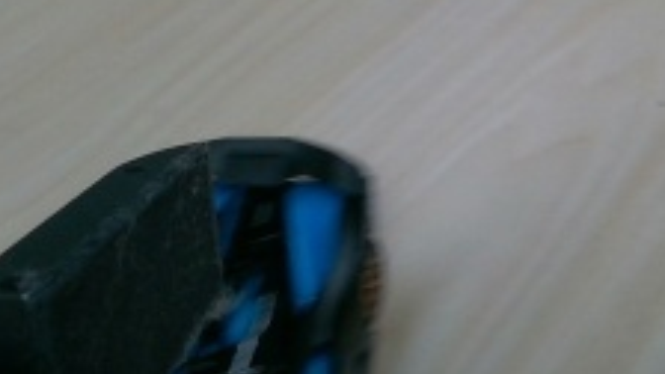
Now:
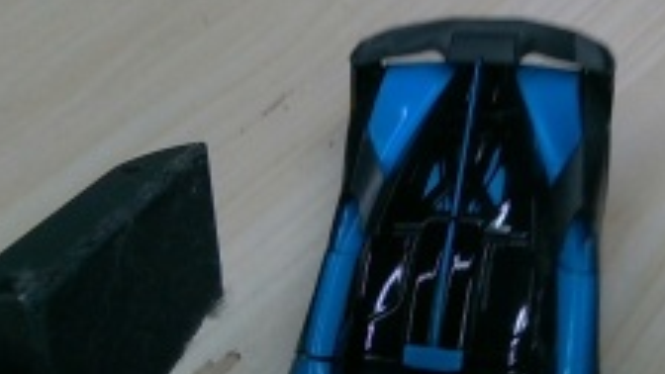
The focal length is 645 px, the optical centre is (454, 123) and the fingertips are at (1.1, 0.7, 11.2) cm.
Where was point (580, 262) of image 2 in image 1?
out of view
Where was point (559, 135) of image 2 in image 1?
[317, 260]
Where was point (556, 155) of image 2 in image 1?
[311, 283]
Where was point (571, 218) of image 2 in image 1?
[313, 352]
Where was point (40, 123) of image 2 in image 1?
out of view
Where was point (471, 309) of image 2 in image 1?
out of view
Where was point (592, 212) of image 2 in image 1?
[340, 343]
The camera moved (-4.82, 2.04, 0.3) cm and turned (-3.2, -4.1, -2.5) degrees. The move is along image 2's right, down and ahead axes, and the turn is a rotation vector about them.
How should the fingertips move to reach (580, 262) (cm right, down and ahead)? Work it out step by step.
In image 1: out of view, so can't triangulate
Estimated depth ≈ 13.6 cm
Right of the camera = (x - centre x) · depth / focal length = (580 - 454) · 13.6 / 645 = 2.7 cm
Down from the camera = (y - centre y) · depth / focal length = (262 - 123) · 13.6 / 645 = 2.9 cm
Offset = (right, down, depth) - fingertips = (2.7, 2.9, 13.6) - (1.1, 0.7, 11.2) = (1.6, 2.2, 2.4) cm
Would closing now pinch that exact spot? no
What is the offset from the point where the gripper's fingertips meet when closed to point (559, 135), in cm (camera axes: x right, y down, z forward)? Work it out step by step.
In image 1: (317, 260)
Lens distortion: small
With the camera's turn undone = (317, 260) rotated by (3.2, 4.1, 2.5) degrees = (361, 216)
Shift in x = 361 - 559 = -198 px
Pixels from centre = 361 - 454 = -93 px
Depth = (focal length · move right - pixels from centre · move ahead) / shift = (645 · (-4.82) - (-93) · 0.3) / (-198) = (-3108.9 - (-27.9)) / (-198) = -3081 / (-198) = 15.6 cm
Right of the camera = (x - centre x) · depth / focal length = (559 - 454) · 15.6 / 645 = 2.5 cm
Down from the camera = (y - centre y) · depth / focal length = (135 - 123) · 15.6 / 645 = 0.3 cm
Offset = (right, down, depth) - fingertips = (2.5, 0.3, 15.6) - (1.1, 0.7, 11.2) = (1.4, -0.4, 4.4) cm
Would closing now pinch that exact spot? no
